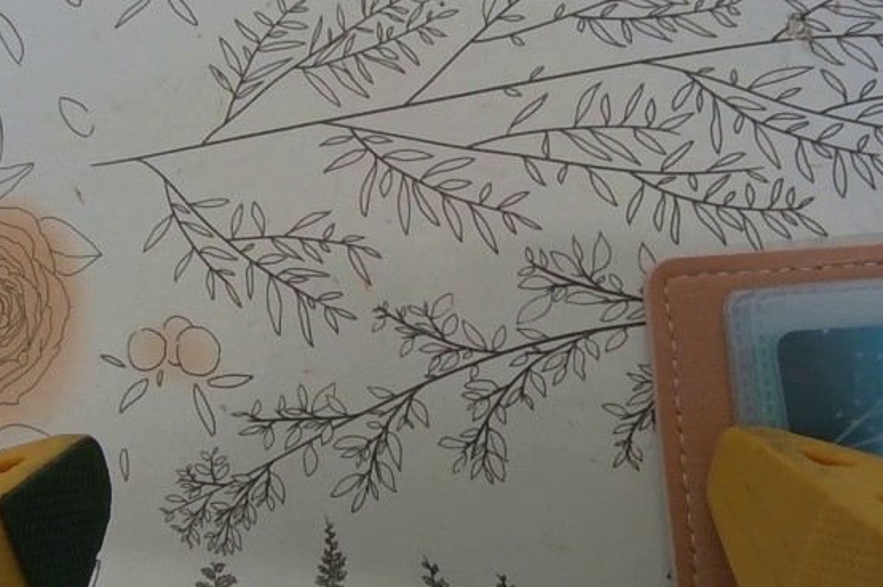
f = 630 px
Before approaching the card at column 847, row 377, how far must I move horizontally and vertically to be lined up in cm?
Right 6.7 cm, then up 1.0 cm.

how much further does the gripper need to advance to be level with the card at column 847, row 377
Answer in cm.
About 0.8 cm.

